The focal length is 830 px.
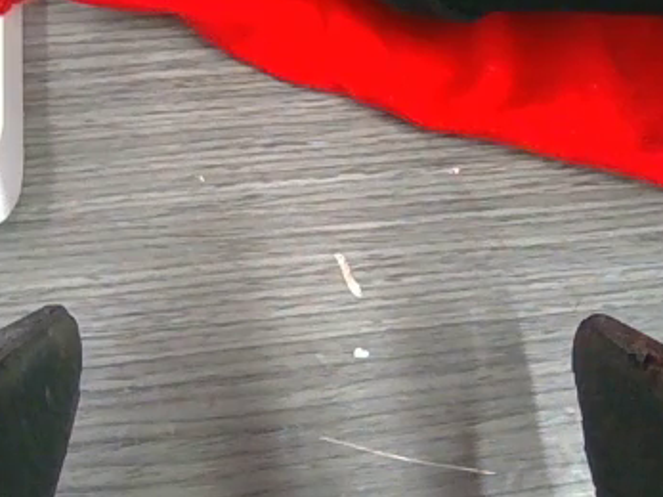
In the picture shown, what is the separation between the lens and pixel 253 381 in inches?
6.95

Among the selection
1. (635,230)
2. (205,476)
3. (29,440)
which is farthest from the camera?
(635,230)

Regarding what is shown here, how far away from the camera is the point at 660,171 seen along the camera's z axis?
0.615ft

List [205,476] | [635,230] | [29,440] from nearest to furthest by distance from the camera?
[29,440], [205,476], [635,230]

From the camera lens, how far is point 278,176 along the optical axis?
7.56 inches

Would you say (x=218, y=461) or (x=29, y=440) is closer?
(x=29, y=440)

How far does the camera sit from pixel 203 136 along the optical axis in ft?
0.638

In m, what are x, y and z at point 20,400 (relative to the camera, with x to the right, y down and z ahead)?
(-0.045, 0.022, 0.121)

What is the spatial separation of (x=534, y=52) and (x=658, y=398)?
101 mm

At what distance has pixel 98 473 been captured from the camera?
169 millimetres

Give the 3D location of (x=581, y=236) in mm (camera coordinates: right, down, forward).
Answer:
(58, -3, 191)

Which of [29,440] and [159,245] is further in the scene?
[159,245]

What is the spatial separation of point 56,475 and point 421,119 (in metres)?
0.110

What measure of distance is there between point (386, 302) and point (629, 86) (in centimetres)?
7.5

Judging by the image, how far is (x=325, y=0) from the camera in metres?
0.187

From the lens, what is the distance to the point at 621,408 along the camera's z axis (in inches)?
4.94

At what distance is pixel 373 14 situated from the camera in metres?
0.188

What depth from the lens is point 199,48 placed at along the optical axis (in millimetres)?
202

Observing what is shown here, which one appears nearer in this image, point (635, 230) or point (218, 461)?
point (218, 461)

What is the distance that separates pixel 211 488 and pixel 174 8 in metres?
0.107

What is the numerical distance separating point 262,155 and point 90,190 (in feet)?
0.131

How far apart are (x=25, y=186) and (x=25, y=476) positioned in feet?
0.276

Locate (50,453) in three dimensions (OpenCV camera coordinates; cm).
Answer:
(-4.5, 3.3, 13.3)
